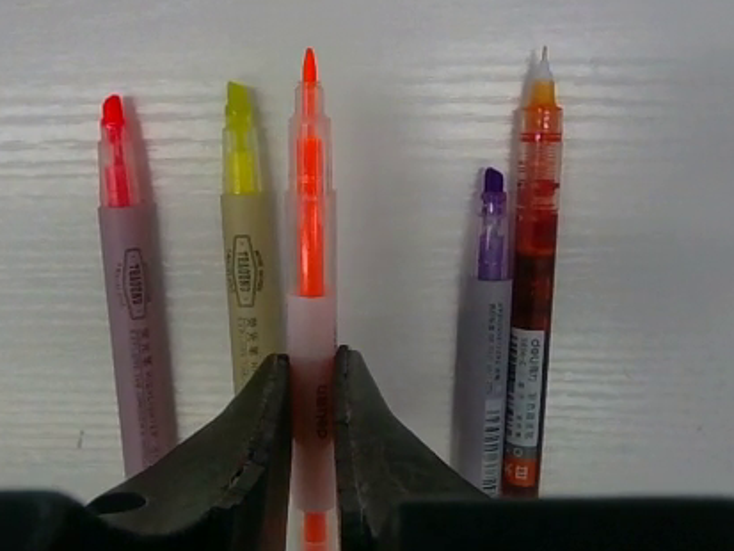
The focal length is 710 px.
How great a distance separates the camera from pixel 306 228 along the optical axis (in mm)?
147

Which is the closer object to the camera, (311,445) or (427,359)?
(311,445)

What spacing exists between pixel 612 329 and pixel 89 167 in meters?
0.14

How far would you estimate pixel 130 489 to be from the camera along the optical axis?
7.8 centimetres

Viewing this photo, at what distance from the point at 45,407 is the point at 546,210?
136 mm

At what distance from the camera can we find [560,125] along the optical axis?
0.539 feet

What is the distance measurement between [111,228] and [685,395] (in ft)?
0.49

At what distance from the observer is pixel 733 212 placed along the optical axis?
17.3 cm

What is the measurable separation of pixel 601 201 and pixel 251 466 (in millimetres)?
118

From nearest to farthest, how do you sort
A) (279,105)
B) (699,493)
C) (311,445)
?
1. (311,445)
2. (279,105)
3. (699,493)

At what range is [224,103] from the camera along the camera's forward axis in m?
0.17

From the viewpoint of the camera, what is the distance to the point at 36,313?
0.572ft

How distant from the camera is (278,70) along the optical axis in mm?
165

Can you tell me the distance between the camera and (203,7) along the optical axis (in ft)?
0.53

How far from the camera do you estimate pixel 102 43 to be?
0.16m

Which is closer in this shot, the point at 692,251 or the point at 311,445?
the point at 311,445

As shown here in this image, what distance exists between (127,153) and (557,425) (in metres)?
0.13

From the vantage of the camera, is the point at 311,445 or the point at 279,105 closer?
the point at 311,445

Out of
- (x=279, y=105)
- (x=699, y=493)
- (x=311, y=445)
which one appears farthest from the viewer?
(x=699, y=493)

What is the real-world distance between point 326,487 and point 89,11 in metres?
0.12

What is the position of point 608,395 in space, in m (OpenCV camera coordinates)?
(0.061, 0.031, 0.181)

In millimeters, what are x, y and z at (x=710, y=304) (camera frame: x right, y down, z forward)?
(85, 7, 177)

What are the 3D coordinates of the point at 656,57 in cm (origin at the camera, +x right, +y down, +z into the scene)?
(6.8, -5.1, 16.6)
